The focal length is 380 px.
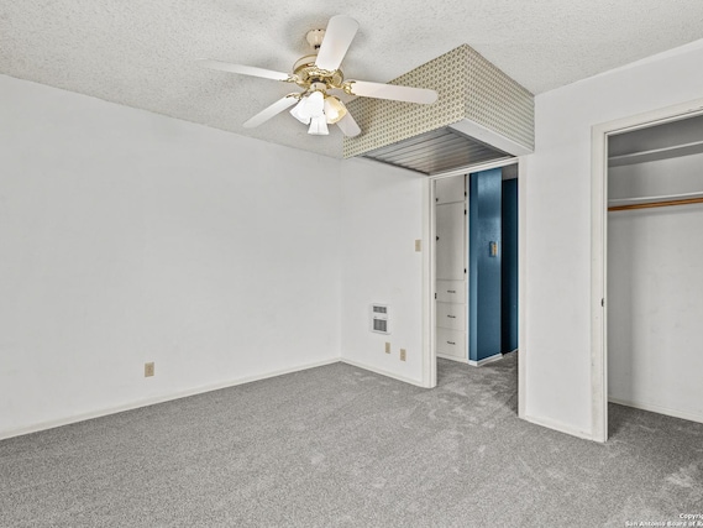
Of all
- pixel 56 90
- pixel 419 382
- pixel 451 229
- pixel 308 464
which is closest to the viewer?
pixel 308 464

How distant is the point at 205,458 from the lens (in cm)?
219

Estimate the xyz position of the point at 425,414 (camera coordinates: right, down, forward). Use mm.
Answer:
(547, 1122, 2869)

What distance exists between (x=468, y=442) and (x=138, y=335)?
2.54 m

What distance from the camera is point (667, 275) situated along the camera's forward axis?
2952mm

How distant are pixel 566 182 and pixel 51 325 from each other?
11.9 ft

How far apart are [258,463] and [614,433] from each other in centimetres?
229

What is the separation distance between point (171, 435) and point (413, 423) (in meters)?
1.64

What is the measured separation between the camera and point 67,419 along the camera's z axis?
2604mm

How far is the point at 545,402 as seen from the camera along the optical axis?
272 centimetres

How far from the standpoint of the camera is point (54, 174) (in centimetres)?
259

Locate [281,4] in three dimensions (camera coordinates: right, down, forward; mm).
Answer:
(-331, -1210, 1770)

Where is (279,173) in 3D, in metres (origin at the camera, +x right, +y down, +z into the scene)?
(-0.74, -0.93, 3.91)

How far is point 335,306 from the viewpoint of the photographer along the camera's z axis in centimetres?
443

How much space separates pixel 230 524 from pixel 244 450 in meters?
0.65

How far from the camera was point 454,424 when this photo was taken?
2690 millimetres

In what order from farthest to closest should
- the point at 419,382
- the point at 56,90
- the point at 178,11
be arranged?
the point at 419,382 → the point at 56,90 → the point at 178,11

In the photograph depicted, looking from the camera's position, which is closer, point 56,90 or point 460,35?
point 460,35

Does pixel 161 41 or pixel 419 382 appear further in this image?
pixel 419 382

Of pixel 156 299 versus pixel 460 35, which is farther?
pixel 156 299

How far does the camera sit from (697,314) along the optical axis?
2.84 metres

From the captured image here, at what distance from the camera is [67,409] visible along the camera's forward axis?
2.62 meters

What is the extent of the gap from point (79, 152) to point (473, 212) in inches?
148
